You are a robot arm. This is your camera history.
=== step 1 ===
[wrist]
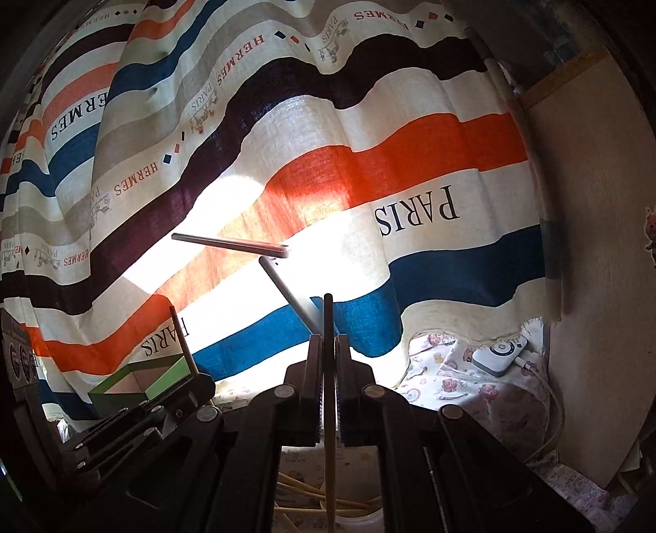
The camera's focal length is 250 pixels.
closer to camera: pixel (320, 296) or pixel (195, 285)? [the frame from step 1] pixel (320, 296)
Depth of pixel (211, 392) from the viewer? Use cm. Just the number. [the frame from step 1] 14.6
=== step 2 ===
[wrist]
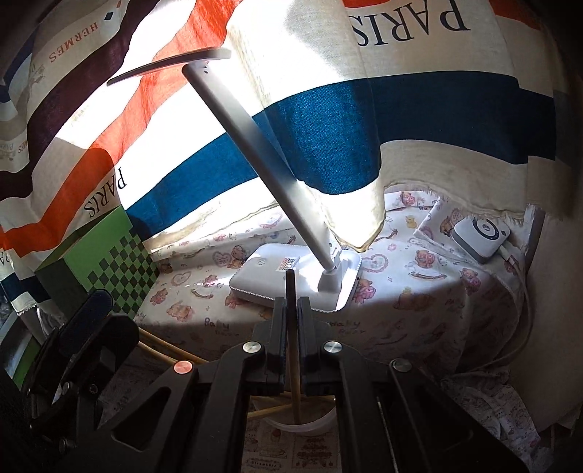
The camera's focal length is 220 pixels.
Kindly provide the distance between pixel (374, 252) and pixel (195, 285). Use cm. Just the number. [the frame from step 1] 30.0
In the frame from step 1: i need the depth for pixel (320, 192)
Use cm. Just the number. 22.0
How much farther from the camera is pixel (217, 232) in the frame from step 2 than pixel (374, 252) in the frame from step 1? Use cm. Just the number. 5.9
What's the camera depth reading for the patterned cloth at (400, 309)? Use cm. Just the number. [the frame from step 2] 19.7
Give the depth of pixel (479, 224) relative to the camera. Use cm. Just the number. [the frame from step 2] 20.4
